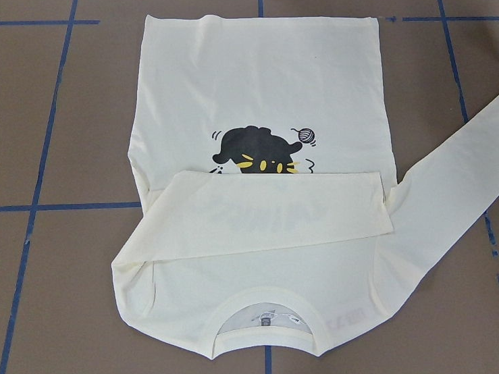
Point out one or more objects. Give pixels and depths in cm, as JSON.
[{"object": "cream long-sleeve cat shirt", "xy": [283, 222], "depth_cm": 81.2}]
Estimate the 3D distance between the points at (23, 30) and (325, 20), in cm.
63.1
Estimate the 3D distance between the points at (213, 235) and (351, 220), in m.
0.240
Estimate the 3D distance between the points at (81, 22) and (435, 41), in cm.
74.8
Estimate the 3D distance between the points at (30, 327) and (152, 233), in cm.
22.8
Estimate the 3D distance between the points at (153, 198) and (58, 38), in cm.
42.4
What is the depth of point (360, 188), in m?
0.847
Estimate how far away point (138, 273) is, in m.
0.767
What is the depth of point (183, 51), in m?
0.955
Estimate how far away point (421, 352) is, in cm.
74.3
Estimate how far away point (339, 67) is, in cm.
96.0
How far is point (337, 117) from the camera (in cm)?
90.5
